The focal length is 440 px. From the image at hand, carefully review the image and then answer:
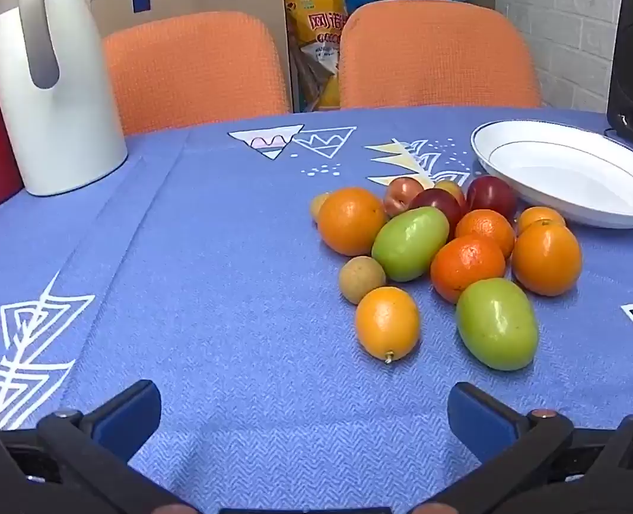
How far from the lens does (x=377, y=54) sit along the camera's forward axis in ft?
2.102

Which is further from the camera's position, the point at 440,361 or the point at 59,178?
the point at 59,178

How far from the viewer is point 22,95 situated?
340 mm

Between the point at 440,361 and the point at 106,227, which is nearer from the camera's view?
the point at 440,361

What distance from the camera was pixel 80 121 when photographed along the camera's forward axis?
0.388 meters

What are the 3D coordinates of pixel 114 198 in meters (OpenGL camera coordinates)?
(-0.188, 0.057, -0.380)

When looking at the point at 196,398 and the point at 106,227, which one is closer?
the point at 196,398

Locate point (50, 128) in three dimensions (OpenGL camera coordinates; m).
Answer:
(-0.263, 0.132, -0.370)

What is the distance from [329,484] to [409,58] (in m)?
0.655

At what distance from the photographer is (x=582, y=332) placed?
0.216m

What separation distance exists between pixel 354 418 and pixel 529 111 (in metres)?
0.554

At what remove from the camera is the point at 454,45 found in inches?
25.58

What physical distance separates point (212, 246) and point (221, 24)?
503 mm

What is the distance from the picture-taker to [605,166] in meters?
0.381

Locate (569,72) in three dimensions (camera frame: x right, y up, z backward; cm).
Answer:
(53.8, 40.1, -77.1)

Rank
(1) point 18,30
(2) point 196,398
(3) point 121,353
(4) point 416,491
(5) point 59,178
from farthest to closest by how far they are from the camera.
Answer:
(5) point 59,178 > (1) point 18,30 > (3) point 121,353 > (2) point 196,398 > (4) point 416,491

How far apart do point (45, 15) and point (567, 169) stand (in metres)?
0.505

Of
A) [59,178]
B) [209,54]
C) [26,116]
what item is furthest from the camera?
[209,54]

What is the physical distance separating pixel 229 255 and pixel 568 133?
0.375m

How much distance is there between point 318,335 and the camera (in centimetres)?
23.0

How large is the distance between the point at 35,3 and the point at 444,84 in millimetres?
597

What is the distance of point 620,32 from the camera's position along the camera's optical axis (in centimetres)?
42.2

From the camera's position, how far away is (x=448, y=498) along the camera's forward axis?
0.062 meters
